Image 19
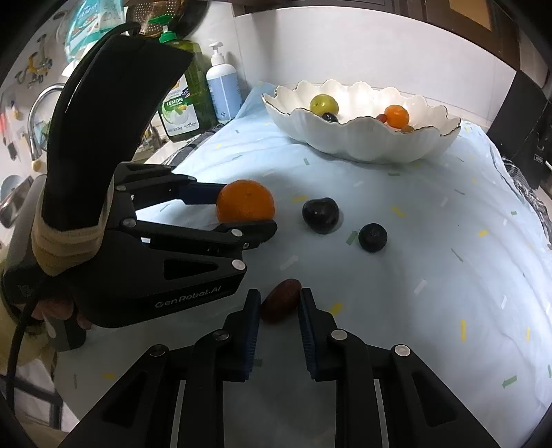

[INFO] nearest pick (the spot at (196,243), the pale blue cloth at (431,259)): The spot at (196,243).
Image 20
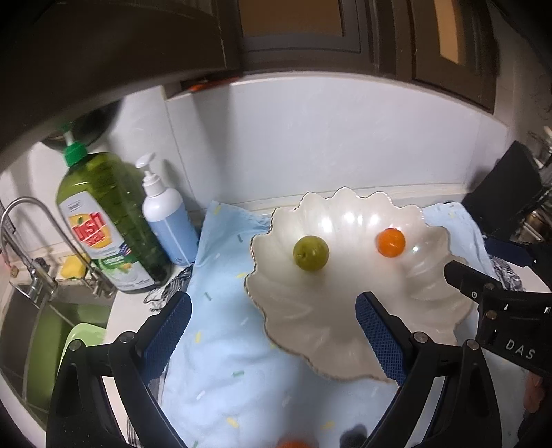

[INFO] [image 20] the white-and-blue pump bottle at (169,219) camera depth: 10 inches.
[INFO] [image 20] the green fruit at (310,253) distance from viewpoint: 10 inches.
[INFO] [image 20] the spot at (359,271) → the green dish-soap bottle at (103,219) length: 13 inches.
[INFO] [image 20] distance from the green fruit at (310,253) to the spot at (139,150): 11 inches.
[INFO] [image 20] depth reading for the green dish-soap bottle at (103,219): 8 inches.
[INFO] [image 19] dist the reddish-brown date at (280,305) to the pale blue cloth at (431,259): 5 inches.
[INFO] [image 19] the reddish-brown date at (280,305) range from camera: 4 inches.
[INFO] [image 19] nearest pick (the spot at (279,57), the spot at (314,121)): The spot at (314,121).
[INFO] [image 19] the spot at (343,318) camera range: 5 inches.
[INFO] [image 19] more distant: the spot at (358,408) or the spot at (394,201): The spot at (394,201).
